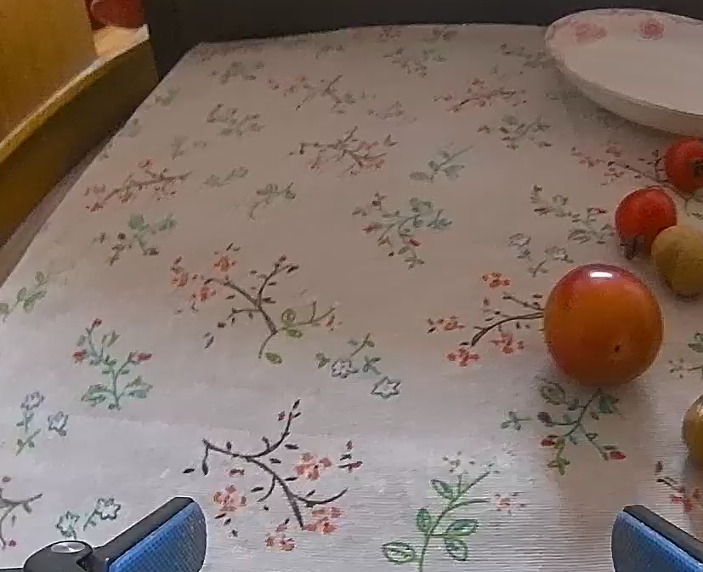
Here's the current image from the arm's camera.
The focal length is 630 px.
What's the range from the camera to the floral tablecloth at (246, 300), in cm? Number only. 26.4
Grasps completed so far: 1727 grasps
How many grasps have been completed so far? 1727 grasps
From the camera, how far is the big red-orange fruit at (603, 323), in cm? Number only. 19.6
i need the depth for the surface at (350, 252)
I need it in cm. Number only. 28.3
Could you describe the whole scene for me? A gripper reaches over a surface covered with a pale cloth printed with sprigs of flowers and leaves. Several round, tomato-like fruits sit toward the right, near a whitish dish with pink decoration. Something dark lies along the far edge, and there is a curved wooden piece at the upper left.
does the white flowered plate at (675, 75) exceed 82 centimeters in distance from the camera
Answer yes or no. no
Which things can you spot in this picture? I can see a patterned cloth, several round fruits in red, orange and yellowish tones, part of a pale dish, and two gripper fingers.
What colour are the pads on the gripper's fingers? The pads on the gripper's fingers are blue.
